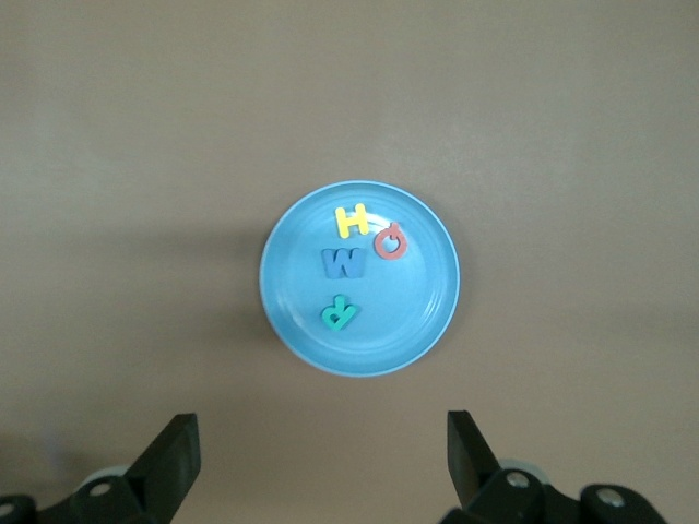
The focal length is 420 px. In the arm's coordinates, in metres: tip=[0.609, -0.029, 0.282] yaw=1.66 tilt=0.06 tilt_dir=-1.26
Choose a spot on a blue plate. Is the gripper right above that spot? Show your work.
Blue plate: pixel (360, 264)
Spot straight below the gripper: (355, 286)
Gap right in the image ≈ 0.006 m
Gap up in the image ≈ 0.023 m
Image right, in the arm's axes = (cos(yaw), sin(yaw)) = (cos(1.66), sin(1.66)) = (-0.089, 0.996)
Image up, in the arm's axes = (-sin(yaw), cos(yaw)) = (-0.996, -0.089)
Move = gap right × image right + gap up × image up = 0.006 × (-0.089, 0.996) + 0.023 × (-0.996, -0.089) = (-0.023, 0.004) m
New position = tip + move = (0.609, -0.029) + (-0.023, 0.004) = (0.586, -0.025) m
Distance to move = √((-0.023)² + 0.004²) = 0.023 m
Lined up (within 0.02 m)? 0.023 ≥ 0.02, so no
